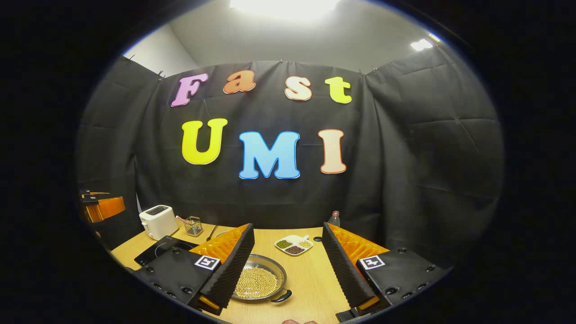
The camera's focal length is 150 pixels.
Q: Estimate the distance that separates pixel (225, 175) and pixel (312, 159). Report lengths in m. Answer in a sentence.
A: Pixel (312, 159) lies at a distance from pixel (225, 175) of about 0.531 m.
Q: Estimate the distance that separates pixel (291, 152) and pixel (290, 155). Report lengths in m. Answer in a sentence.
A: Pixel (290, 155) lies at a distance from pixel (291, 152) of about 0.021 m.
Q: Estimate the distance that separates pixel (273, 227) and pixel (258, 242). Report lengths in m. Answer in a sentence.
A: Pixel (258, 242) lies at a distance from pixel (273, 227) of about 0.200 m.
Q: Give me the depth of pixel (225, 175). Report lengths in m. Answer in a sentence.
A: From the lens, pixel (225, 175) is about 0.793 m away.
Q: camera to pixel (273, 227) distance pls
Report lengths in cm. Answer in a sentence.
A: The distance between the lens and pixel (273, 227) is 81.5 cm.
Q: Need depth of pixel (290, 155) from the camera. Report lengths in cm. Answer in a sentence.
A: Pixel (290, 155) lies at roughly 83.5 cm from the camera.
